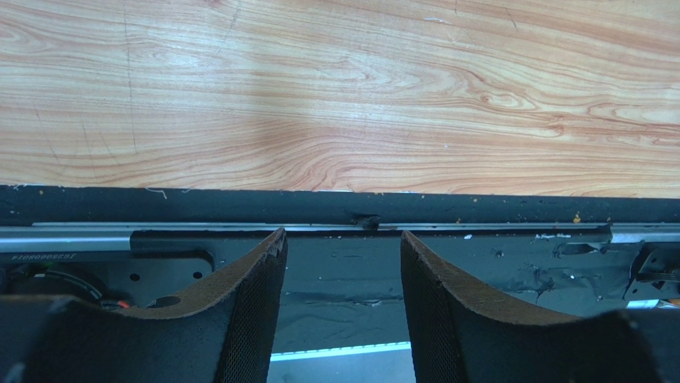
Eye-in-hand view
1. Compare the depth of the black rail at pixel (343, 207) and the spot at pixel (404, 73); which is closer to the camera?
The spot at pixel (404, 73) sits closer.
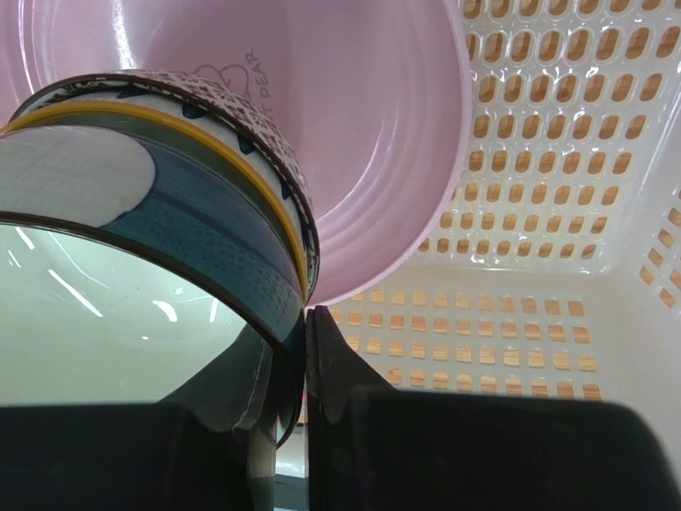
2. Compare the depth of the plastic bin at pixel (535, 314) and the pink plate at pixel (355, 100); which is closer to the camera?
The pink plate sits closer.
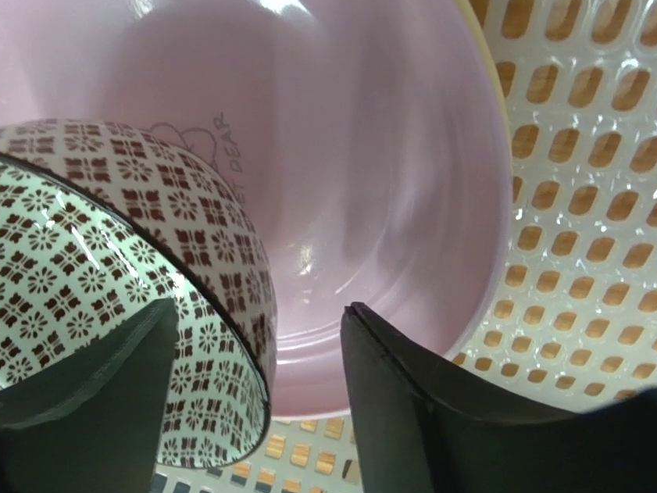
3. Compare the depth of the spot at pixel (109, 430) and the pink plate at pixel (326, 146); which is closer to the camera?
The spot at pixel (109, 430) sits closer.
